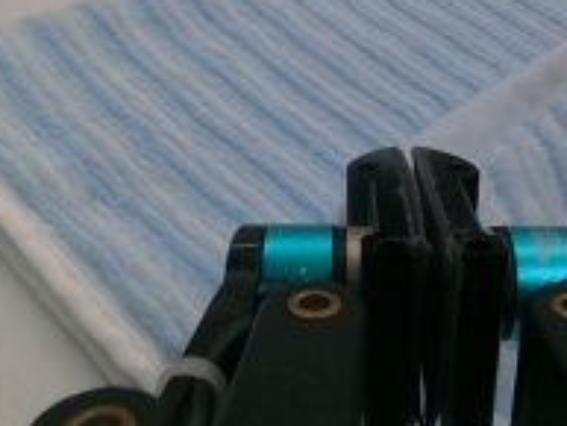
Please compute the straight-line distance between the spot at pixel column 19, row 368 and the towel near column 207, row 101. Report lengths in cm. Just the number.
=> 10.6
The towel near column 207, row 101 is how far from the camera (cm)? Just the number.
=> 22.1
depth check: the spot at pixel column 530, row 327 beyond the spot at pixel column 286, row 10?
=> No.
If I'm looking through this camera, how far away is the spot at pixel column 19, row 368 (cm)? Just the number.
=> 15.4
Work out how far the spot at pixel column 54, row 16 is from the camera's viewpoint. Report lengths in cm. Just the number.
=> 23.9
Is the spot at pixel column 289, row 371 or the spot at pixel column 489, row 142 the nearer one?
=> spot at pixel column 289, row 371
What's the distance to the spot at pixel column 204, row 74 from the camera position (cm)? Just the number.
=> 23.0
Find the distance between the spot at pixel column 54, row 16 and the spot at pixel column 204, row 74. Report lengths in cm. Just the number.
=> 6.1
